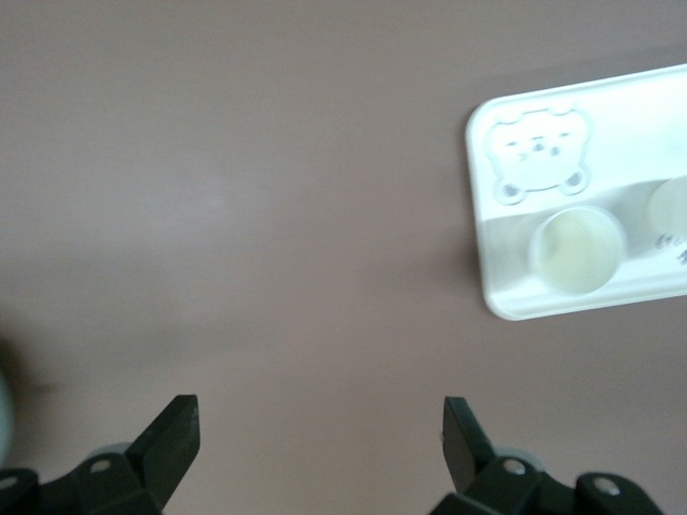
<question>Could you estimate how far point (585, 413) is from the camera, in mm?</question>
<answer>457 mm</answer>
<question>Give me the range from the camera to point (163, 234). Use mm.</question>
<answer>440 mm</answer>
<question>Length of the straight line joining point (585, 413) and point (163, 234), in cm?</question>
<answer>49.9 cm</answer>
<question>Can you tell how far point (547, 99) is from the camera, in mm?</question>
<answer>400 mm</answer>
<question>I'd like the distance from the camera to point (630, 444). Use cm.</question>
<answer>46.1 cm</answer>
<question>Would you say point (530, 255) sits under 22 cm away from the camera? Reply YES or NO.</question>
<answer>NO</answer>
